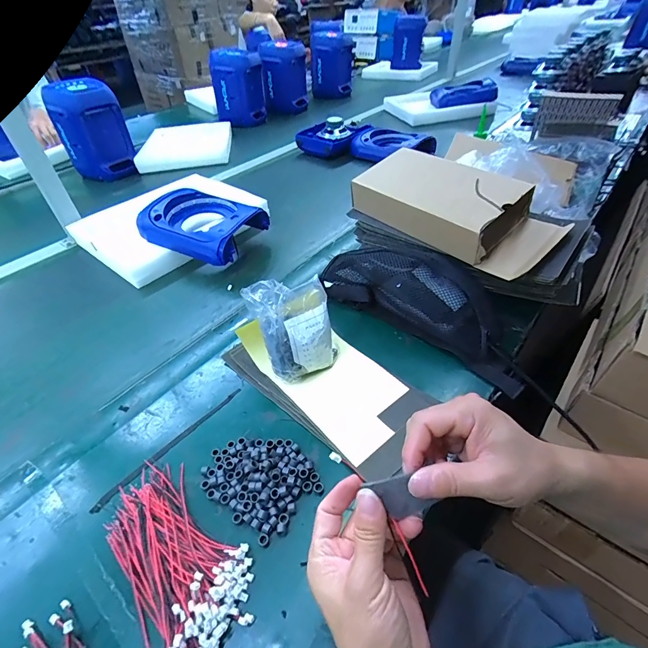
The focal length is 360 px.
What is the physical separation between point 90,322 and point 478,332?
2.087 feet

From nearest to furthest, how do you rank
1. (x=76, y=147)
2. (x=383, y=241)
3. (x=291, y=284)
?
(x=383, y=241)
(x=291, y=284)
(x=76, y=147)

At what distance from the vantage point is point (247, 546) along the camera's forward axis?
339mm

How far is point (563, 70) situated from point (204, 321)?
1.28 m

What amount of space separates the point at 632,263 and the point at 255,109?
1274mm

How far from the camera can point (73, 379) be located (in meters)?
0.53

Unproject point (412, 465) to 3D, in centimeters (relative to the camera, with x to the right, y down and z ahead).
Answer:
(6.2, 10.0, 25.3)

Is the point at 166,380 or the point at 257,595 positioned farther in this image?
the point at 166,380

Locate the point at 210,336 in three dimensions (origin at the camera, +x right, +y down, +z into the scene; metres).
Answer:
(-0.180, 0.019, 0.568)

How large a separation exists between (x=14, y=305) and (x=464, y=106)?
1.40 meters

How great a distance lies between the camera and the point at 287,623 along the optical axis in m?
0.30

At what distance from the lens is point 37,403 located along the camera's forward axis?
0.50 meters

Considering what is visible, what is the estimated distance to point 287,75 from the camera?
135.5cm

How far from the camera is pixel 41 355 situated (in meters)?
0.58

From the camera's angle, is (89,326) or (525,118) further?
(525,118)

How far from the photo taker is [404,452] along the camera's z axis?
0.26m

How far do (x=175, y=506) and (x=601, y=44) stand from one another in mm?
1800

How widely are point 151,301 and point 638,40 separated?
2.27 meters

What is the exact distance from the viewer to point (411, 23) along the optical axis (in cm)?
155.0

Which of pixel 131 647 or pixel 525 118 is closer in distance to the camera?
pixel 131 647

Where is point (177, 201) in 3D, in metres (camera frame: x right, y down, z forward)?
(-0.299, -0.249, 0.728)

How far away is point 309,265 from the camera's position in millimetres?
685

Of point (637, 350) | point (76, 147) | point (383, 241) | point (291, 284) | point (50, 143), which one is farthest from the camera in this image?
point (50, 143)
